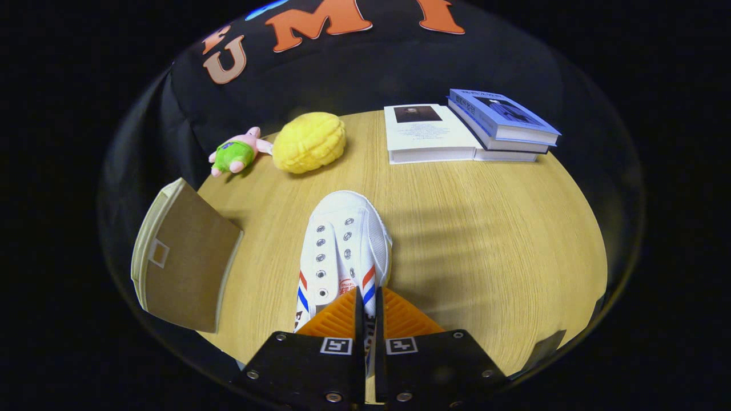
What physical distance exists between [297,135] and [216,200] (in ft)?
1.215

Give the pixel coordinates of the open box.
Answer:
[182,257]

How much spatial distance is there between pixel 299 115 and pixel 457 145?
65.7 centimetres

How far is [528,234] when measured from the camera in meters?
0.198

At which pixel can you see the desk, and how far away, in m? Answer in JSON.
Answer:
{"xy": [485, 228], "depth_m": 0.222}

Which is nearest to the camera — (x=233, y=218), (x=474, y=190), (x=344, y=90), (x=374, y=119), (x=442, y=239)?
(x=442, y=239)

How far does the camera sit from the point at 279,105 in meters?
0.586

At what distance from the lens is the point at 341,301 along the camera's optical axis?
115 mm

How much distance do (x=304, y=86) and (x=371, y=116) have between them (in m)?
0.334

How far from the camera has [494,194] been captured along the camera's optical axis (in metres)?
0.250

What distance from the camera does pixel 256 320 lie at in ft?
0.641

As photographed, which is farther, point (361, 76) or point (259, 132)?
point (259, 132)

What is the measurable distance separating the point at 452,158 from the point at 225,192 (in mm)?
586

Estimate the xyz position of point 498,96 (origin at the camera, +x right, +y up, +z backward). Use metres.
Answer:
(0.327, 0.344, -0.302)

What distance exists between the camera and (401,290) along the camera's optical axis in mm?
198

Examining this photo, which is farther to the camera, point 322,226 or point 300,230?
point 300,230

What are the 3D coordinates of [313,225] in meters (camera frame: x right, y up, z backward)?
(-0.054, -0.013, -0.172)

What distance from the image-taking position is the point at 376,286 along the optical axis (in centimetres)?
13.5

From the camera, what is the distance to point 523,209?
0.222m

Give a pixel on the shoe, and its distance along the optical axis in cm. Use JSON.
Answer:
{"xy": [344, 252], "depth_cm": 15.1}
